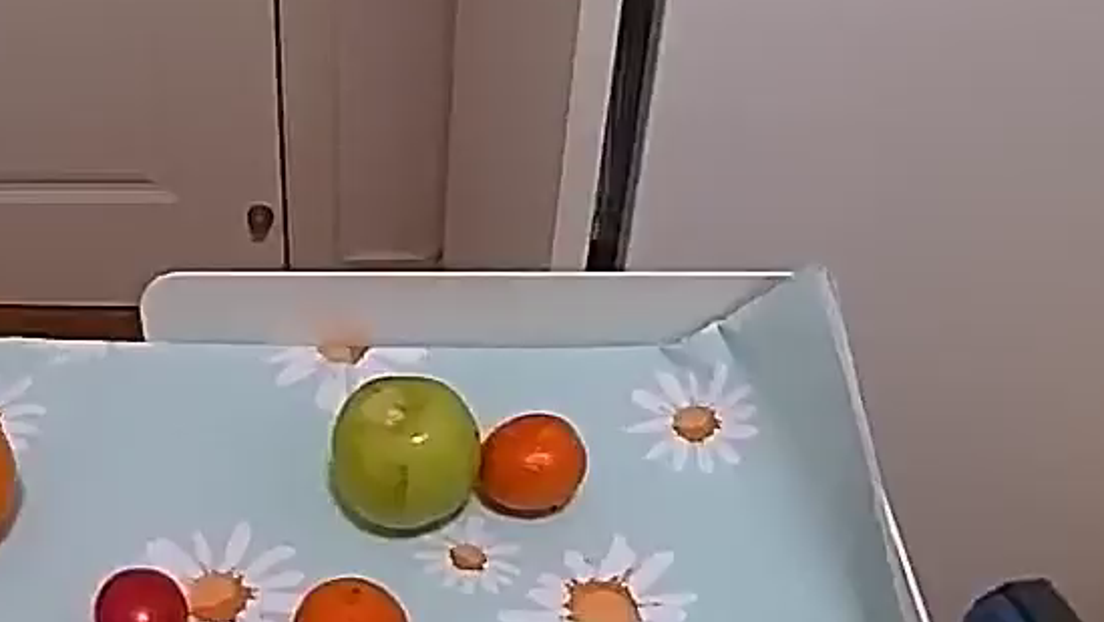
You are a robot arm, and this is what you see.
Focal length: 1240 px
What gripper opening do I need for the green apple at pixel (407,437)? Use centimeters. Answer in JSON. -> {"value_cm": 5.1}
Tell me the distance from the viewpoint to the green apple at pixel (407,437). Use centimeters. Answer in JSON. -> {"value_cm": 41.5}
